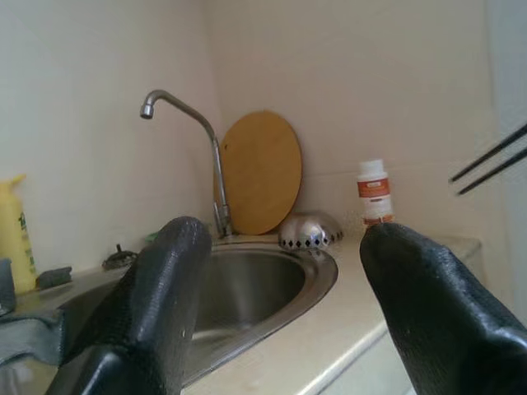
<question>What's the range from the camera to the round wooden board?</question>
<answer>31.5 inches.</answer>
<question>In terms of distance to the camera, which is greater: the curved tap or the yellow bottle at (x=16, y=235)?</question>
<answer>The curved tap.</answer>
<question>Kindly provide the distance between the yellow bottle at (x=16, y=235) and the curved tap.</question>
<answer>16.5 inches.</answer>
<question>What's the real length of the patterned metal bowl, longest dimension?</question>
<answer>4.5 inches.</answer>
